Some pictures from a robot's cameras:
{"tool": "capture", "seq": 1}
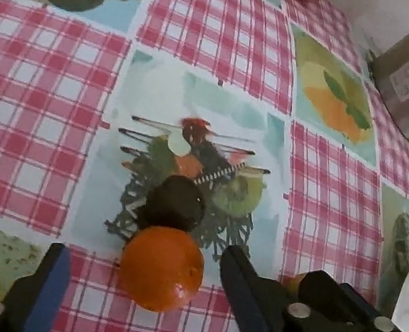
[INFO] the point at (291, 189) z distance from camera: 195 millimeters
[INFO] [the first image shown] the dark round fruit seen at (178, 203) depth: 134 millimeters
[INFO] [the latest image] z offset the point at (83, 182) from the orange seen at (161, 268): 24 millimeters
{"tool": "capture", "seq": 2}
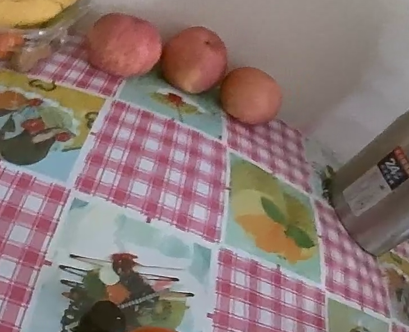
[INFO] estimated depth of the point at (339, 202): 404 millimeters
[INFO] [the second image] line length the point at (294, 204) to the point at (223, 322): 172 millimeters
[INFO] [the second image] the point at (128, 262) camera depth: 222 millimeters
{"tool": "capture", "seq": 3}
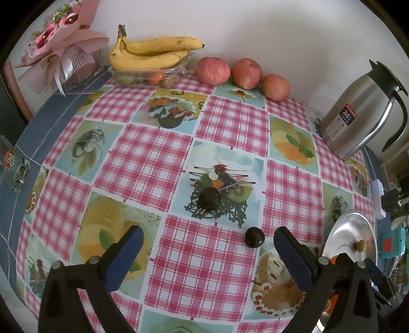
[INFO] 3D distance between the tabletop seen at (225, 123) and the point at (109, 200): 219 millimeters
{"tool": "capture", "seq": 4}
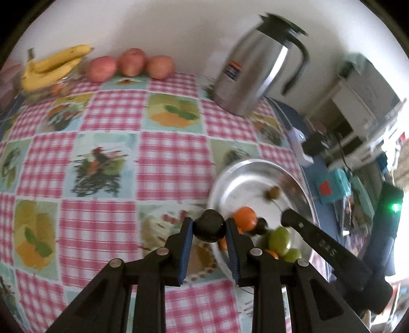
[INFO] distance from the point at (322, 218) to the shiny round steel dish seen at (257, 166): 250 millimeters
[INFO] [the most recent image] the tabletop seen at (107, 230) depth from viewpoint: 166 millimeters
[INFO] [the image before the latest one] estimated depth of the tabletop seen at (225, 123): 258 millimeters
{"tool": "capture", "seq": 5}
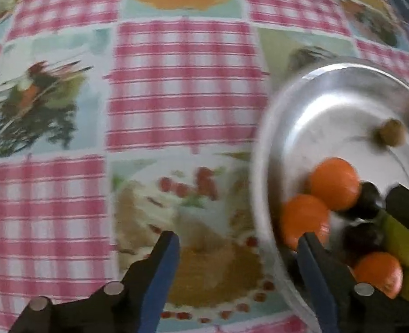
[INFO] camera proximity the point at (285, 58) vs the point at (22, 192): the point at (22, 192)
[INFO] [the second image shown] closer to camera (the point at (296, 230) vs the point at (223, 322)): the point at (223, 322)
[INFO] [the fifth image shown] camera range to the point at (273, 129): 160 millimeters
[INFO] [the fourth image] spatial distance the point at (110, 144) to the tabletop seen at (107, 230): 133 millimeters
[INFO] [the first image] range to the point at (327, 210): 207 millimeters
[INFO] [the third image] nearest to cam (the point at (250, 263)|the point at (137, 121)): the point at (250, 263)
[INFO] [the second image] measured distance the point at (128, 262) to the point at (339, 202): 285 millimeters
